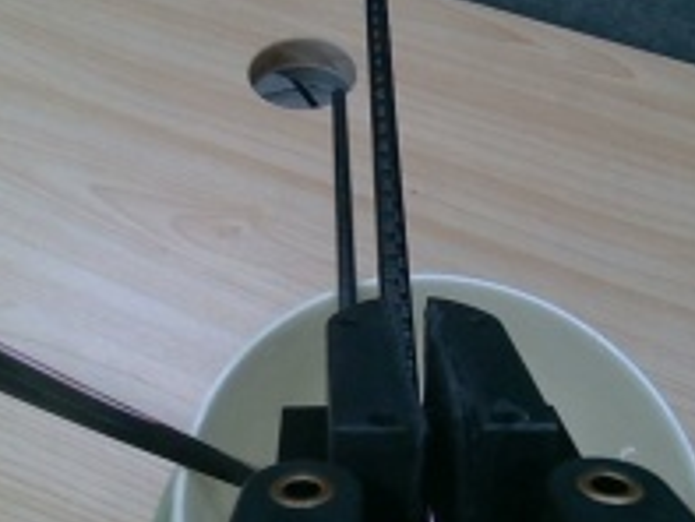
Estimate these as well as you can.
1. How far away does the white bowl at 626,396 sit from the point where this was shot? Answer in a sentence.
Looking through the camera, the white bowl at 626,396 is about 19.2 centimeters away.
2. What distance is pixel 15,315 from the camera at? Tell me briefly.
The camera sees pixel 15,315 at a depth of 27.6 centimeters.
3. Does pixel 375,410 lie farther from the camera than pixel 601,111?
No
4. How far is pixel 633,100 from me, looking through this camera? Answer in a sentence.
The distance between the camera and pixel 633,100 comes out to 35.7 centimeters.
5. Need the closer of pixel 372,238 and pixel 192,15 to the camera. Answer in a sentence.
Of pixel 192,15 and pixel 372,238, the one nearer the lens is pixel 372,238.
